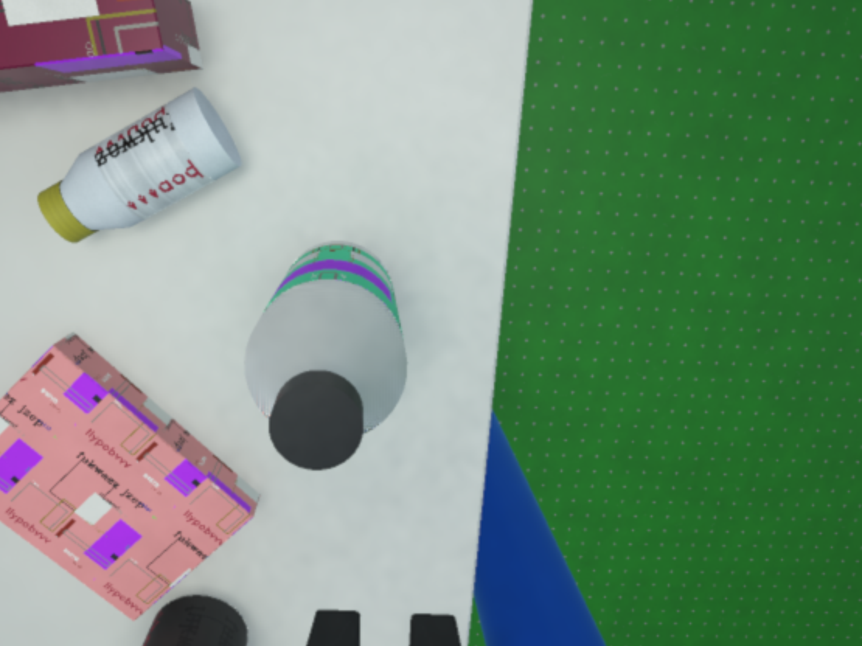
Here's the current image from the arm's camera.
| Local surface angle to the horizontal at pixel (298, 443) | 0° |
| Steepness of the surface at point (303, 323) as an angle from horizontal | 62° |
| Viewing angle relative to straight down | 16° |
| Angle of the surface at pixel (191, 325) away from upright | 90° |
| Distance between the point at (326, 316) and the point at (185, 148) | 13.7 centimeters |
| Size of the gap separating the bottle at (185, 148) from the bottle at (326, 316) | 5.6 centimeters |
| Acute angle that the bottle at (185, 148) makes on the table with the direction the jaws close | 29° |
